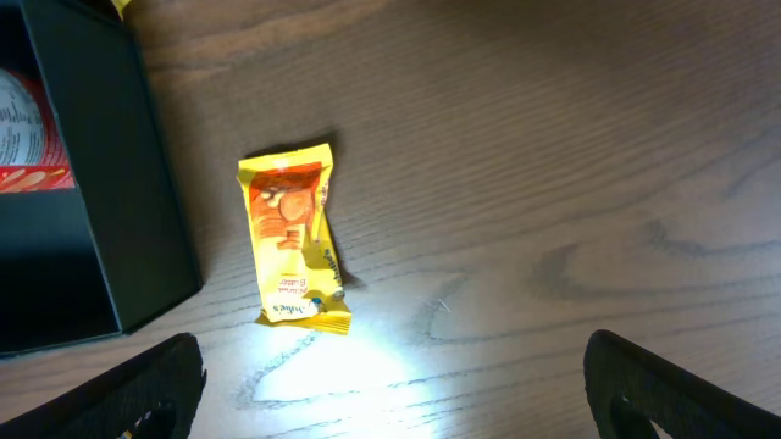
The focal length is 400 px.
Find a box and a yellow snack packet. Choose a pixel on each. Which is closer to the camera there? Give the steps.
Box: at (88, 278), depth ~ 28.0 cm
Yellow snack packet: at (283, 178), depth ~ 24.8 cm
Depths: 24.8 < 28.0
Answer: yellow snack packet
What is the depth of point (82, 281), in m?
0.280
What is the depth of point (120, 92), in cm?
23.5
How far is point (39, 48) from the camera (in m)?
0.186
